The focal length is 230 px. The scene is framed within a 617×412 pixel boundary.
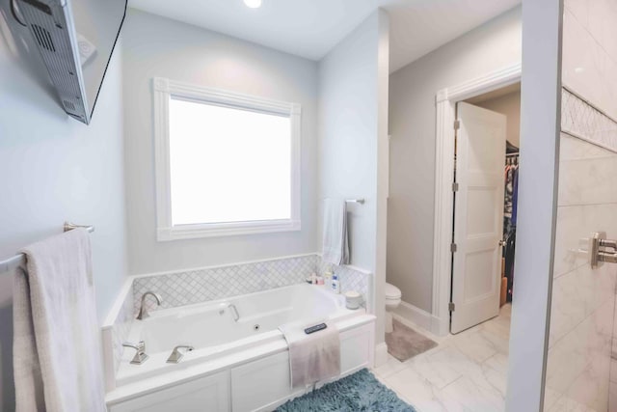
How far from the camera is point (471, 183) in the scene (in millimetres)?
2326

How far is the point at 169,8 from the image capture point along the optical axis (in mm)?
1791

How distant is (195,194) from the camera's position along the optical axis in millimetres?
2072

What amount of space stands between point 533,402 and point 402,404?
94 cm

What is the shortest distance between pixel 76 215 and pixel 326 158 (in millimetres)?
1949

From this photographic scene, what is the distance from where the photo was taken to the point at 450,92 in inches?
85.4

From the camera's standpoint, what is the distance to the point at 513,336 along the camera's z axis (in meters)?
0.87

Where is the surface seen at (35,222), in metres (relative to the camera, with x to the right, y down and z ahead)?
(-0.81, 0.05, 0.69)

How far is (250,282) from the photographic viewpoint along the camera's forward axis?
7.37ft

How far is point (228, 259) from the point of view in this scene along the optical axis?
7.16 feet

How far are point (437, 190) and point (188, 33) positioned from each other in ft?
8.69

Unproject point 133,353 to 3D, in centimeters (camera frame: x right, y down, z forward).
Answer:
(-106, 89, 142)

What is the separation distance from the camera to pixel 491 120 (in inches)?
96.0

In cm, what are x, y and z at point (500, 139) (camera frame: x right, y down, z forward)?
(209, -72, 253)

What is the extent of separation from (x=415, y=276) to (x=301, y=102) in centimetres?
224

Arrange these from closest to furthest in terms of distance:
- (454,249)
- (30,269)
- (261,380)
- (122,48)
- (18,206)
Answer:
1. (30,269)
2. (18,206)
3. (261,380)
4. (122,48)
5. (454,249)

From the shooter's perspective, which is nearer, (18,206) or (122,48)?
(18,206)

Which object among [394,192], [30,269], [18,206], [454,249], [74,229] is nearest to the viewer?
[30,269]

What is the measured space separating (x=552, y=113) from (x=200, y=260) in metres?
2.33

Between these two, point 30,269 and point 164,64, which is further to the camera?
point 164,64

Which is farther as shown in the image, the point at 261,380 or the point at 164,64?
the point at 164,64

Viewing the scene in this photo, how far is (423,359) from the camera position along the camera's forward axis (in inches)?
78.1

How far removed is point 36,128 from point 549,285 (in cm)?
171
